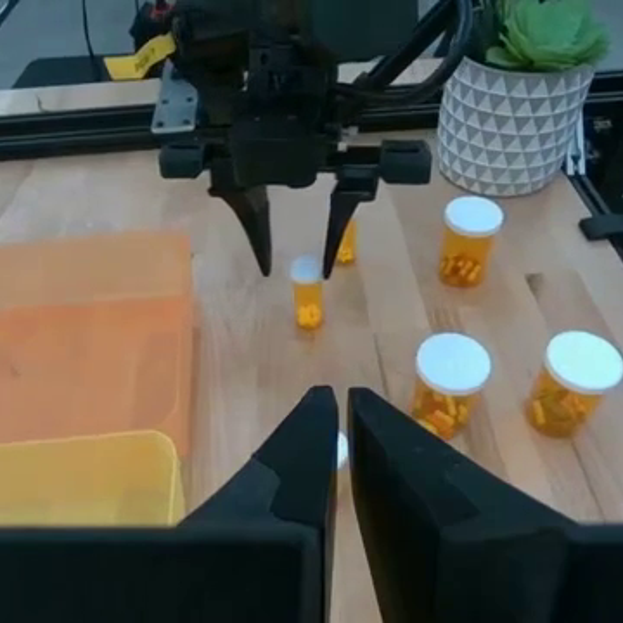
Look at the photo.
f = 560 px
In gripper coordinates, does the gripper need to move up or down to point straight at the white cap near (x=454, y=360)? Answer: Down
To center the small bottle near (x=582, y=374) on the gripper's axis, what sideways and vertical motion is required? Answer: Right 163 millimeters; down 92 millimeters
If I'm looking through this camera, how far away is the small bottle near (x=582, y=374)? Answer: Approx. 335 millimeters
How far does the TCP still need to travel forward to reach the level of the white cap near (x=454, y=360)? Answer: Approx. 221 millimeters
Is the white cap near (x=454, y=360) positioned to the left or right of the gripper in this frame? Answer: Right
